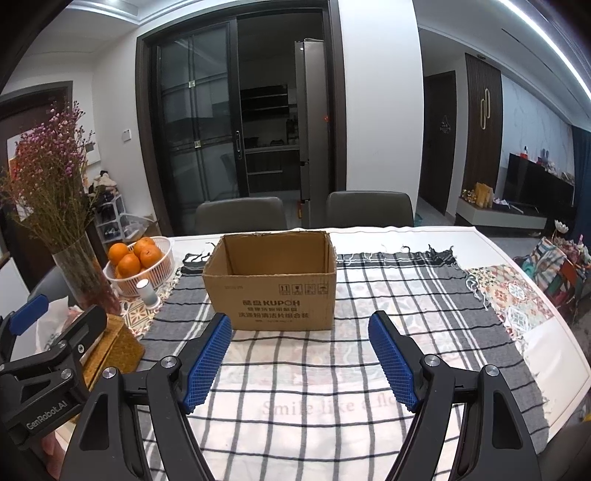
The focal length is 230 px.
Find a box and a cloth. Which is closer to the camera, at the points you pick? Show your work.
Box: at (269, 281), depth ≈ 36.9 cm
Cloth: at (294, 404), depth ≈ 31.2 cm
Compare the depths: 31.2 < 36.9
Answer: cloth
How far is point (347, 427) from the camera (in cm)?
27.0
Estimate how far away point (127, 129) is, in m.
1.235
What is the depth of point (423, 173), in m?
3.275
